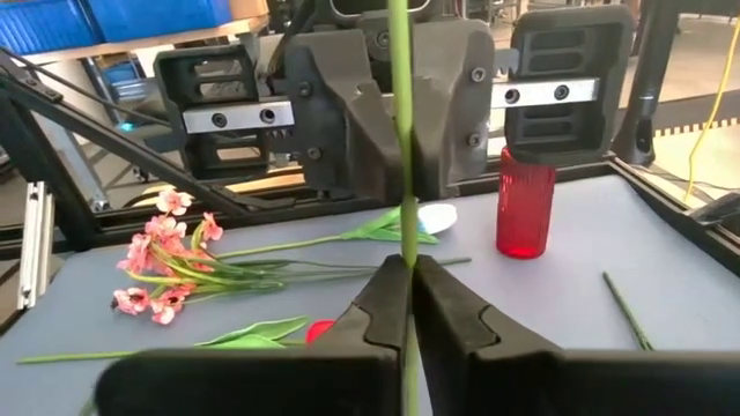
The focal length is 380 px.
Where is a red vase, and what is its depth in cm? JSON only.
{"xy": [526, 201], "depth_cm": 35.4}
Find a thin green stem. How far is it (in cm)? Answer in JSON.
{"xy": [401, 116], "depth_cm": 9.5}
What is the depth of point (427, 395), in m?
0.278
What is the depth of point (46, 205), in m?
0.465
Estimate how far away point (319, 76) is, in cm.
12.9
